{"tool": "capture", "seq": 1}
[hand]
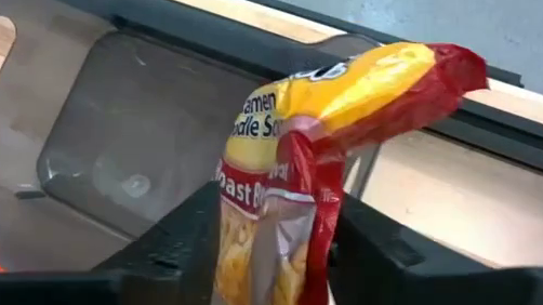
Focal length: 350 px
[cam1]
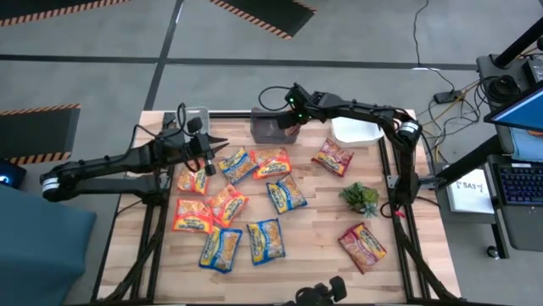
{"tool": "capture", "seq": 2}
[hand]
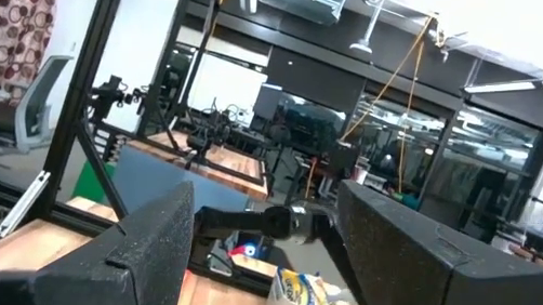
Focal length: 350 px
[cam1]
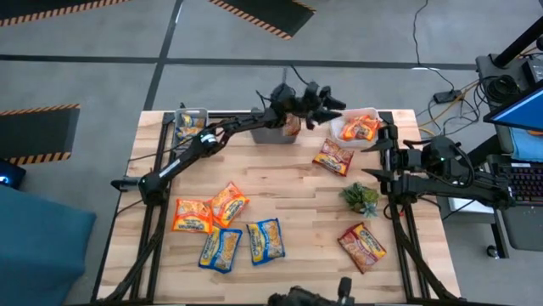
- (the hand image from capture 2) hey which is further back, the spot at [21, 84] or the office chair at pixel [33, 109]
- Measured from the camera, the farther of the spot at [21, 84] and the office chair at pixel [33, 109] is the spot at [21, 84].
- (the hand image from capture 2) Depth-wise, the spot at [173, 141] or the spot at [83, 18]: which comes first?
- Between the spot at [173, 141] and the spot at [83, 18], the one more in the foreground is the spot at [173, 141].
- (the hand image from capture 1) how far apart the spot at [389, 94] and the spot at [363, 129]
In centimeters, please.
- From the spot at [389, 94] to the spot at [363, 129] it is 1.1 cm.
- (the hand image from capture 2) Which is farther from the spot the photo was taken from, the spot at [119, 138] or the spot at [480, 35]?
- When the spot at [119, 138] and the spot at [480, 35] are compared by camera distance, the farther is the spot at [480, 35].
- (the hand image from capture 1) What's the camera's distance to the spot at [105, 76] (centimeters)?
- Seen from the camera, the spot at [105, 76] lies at a depth of 22.4 cm.
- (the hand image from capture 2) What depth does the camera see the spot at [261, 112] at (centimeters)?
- The depth of the spot at [261, 112] is 445.8 cm.
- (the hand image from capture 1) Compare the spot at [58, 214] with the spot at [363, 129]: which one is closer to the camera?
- Of the spot at [58, 214] and the spot at [363, 129], the lower depth value goes to the spot at [363, 129].
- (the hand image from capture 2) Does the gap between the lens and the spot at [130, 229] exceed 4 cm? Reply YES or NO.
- YES.
